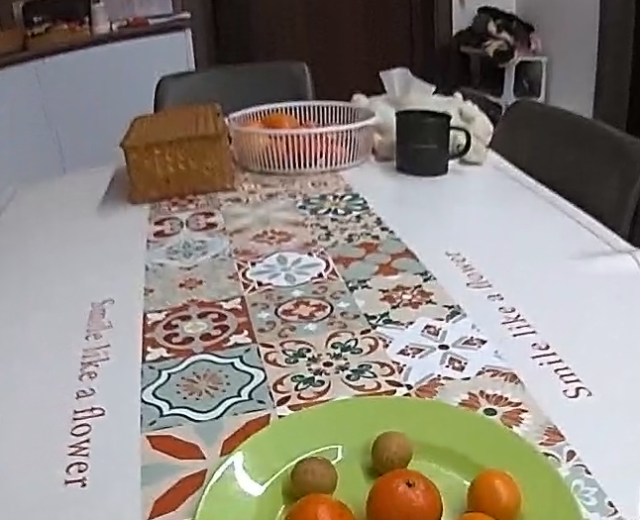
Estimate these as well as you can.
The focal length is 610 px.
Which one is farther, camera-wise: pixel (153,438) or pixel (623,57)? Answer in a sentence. Pixel (623,57) sits farther back.
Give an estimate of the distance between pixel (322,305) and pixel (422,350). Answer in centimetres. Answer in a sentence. That's roughly 11.5 centimeters.
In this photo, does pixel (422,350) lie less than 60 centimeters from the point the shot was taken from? yep
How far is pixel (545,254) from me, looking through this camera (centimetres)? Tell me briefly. Estimated at 67.4 centimeters.
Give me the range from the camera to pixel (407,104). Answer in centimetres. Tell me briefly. About 104.2 centimeters from the camera.
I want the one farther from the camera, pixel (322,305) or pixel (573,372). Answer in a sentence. That's pixel (322,305).
